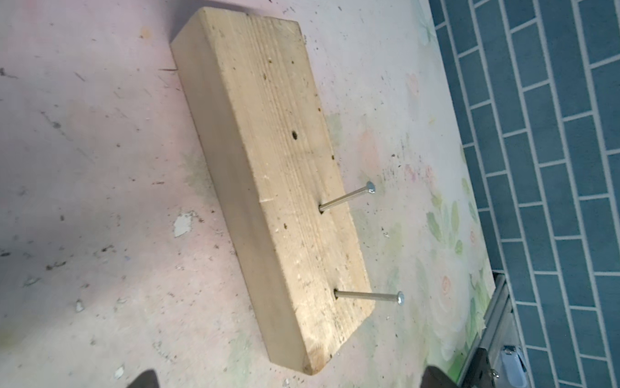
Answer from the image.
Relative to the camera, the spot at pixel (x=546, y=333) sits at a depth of 24.7 inches.
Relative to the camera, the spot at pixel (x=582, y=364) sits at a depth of 23.8 inches.
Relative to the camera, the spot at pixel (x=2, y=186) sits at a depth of 4.7 inches.
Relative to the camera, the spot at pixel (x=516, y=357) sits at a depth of 21.3 inches.
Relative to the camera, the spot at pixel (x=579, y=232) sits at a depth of 21.8 inches.
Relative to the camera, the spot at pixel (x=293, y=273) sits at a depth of 7.1 inches.
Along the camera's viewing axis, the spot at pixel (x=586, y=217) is 21.4 inches out.
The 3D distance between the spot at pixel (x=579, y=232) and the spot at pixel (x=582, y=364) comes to 9.8 inches.
